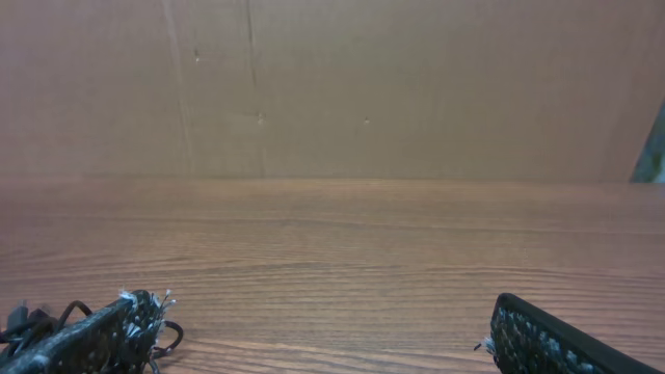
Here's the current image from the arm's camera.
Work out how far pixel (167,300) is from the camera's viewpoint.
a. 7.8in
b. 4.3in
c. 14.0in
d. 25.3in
c
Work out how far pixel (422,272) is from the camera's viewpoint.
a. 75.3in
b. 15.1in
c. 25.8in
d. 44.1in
b
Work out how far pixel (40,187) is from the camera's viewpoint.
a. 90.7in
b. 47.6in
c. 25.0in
c
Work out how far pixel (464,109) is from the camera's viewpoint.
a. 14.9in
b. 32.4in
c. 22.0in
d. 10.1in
c
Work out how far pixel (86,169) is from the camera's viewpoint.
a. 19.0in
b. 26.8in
b
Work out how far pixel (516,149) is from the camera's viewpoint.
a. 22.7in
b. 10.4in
a
